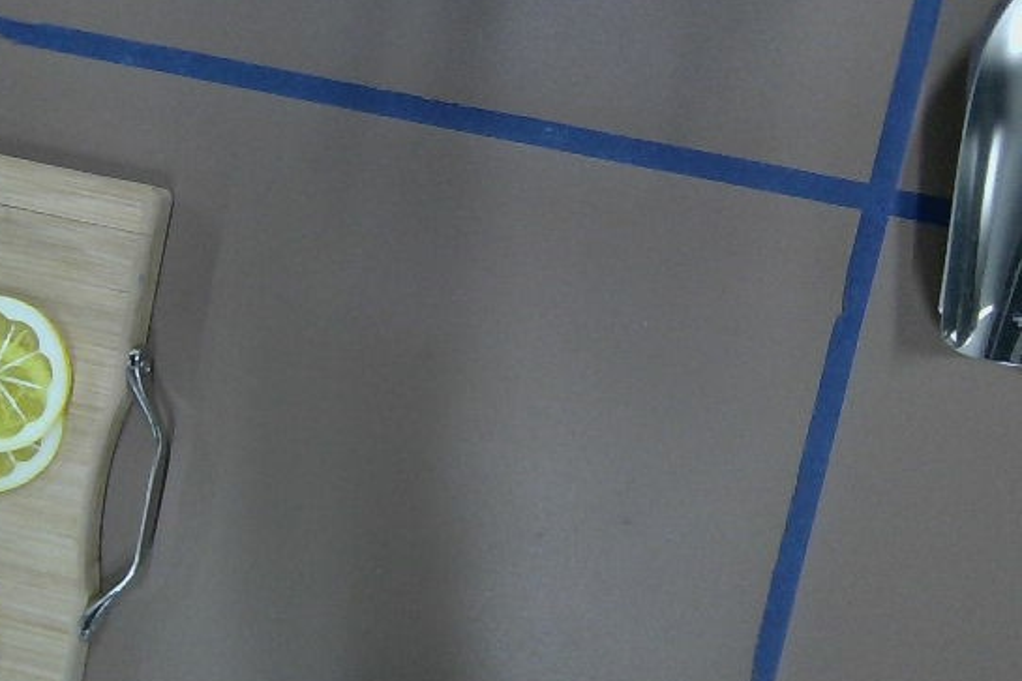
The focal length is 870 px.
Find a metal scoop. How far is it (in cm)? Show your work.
Location: (981, 274)
Edge pixels: (980, 44), (980, 357)
Apparent span = 357 − 44 = 313 px
Actual span ≈ 10.9 cm
Depth = focal length × actual span ÷ apparent span = 870 × 10.9 ÷ 313 = 30.3 cm
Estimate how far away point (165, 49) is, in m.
0.339
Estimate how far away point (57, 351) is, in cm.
32.5
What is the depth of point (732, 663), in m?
0.333
